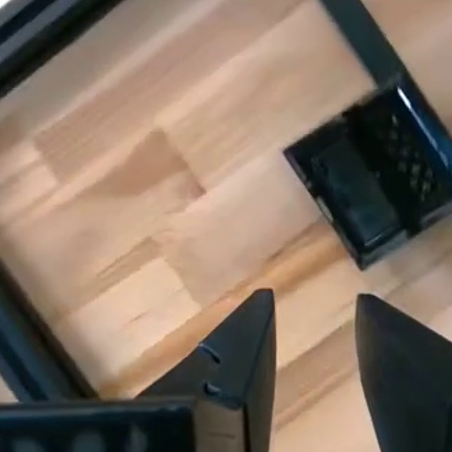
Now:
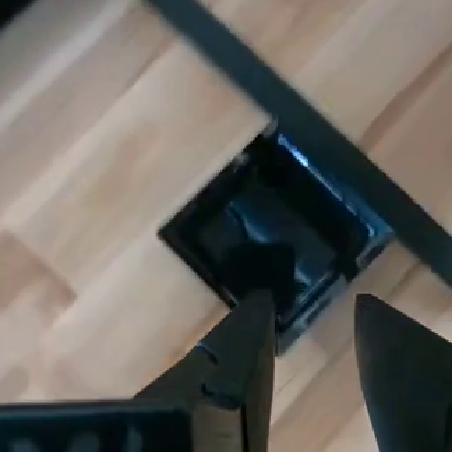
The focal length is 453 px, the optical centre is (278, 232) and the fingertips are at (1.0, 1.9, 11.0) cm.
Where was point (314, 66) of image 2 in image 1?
[419, 45]
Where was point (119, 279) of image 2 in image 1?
[242, 184]
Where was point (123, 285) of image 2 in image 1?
[245, 189]
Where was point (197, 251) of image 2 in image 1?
[308, 173]
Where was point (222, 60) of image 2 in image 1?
[343, 24]
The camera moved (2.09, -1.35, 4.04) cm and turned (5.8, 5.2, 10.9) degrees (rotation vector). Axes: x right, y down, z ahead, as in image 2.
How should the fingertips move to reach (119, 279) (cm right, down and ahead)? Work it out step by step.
Match in image 1: (242, 184)
Lens distortion: small
Without the rotation = (242, 184) rotated by (-5.8, -5.2, -10.9) degrees = (197, 241)
Disparity in x = 197 - 119 = 78 px
Pixels from centre = 197 - 278 = -81 px
Depth = (focal length * move right - pixels from centre * move ahead) / disparity = (453 * 2.09 - (-81) * 4.04) / 78 = (946.77 - (-327.24)) / 78 = 1274.01 / 78 = 16.3 cm
Right of the camera = (x - centre x) * depth / focal length = (119 - 278) * 16.3 / 453 = -5.7 cm
Down from the camera = (y - centre y) * depth / focal length = (279 - 232) * 16.3 / 453 = 1.7 cm
From the fingertips = (right, down, depth) - fingertips = (-5.7, 1.7, 16.3) - (1.0, 1.9, 11.0) = (-6.7, -0.2, 5.3) cm
Between the fingers? no
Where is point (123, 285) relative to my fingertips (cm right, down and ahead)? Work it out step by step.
Match in image 1: (245, 189)
Lens distortion: small
Without the rotation = (245, 189) rotated by (-5.8, -5.2, -10.9) degrees = (200, 246)
Disparity in x = 200 - 123 = 77 px
Pixels from centre = 200 - 278 = -78 px
Depth = (focal length * move right - pixels from centre * move ahead) / disparity = (453 * 2.09 - (-78) * 4.04) / 77 = (946.77 - (-315.12)) / 77 = 1261.89 / 77 = 16.4 cm
Right of the camera = (x - centre x) * depth / focal length = (123 - 278) * 16.4 / 453 = -5.6 cm
Down from the camera = (y - centre y) * depth / focal length = (285 - 232) * 16.4 / 453 = 1.9 cm
From the fingertips = (right, down, depth) - fingertips = (-5.6, 1.9, 16.4) - (1.0, 1.9, 11.0) = (-6.6, 0.0, 5.4) cm
Between the fingers? no
